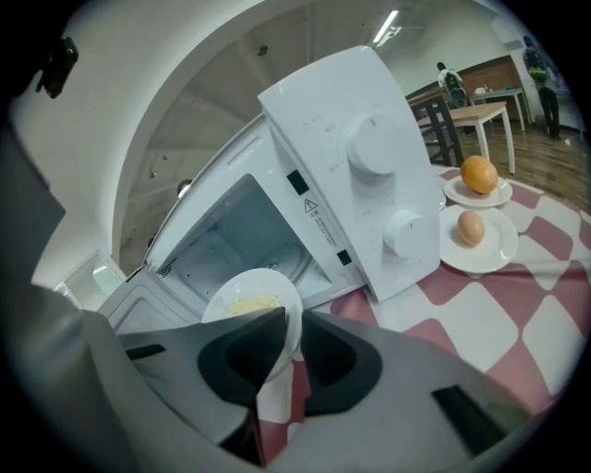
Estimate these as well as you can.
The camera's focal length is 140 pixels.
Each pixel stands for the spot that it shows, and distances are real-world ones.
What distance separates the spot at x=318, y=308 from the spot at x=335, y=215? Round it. Looks like 17cm.
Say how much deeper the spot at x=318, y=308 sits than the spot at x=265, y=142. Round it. My estimate is 10cm.
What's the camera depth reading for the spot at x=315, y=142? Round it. I'd say 8cm.
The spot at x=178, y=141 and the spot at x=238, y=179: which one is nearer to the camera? Looks like the spot at x=238, y=179.
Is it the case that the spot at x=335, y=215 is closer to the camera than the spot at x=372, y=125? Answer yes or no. No.
